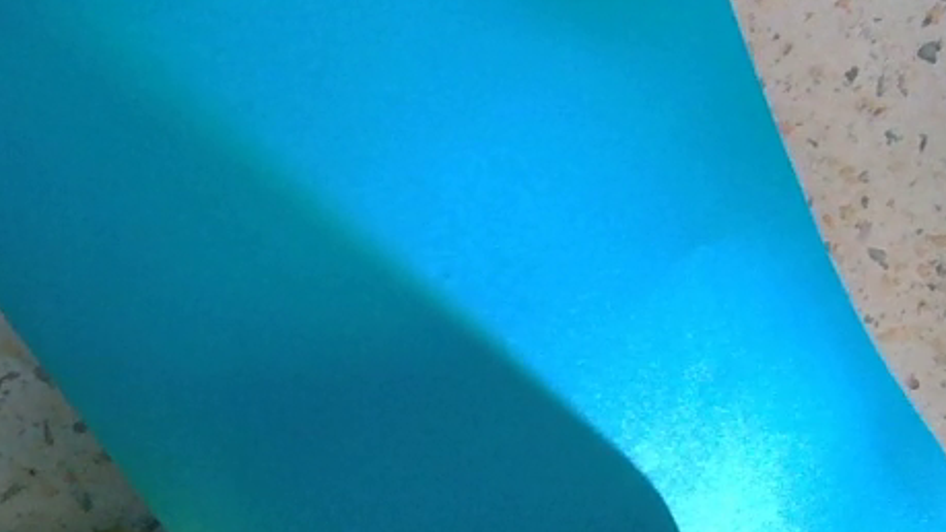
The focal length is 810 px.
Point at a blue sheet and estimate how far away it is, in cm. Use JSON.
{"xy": [334, 120], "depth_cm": 8.7}
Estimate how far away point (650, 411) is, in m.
0.096
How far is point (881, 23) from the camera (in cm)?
12.0
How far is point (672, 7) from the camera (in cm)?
10.1
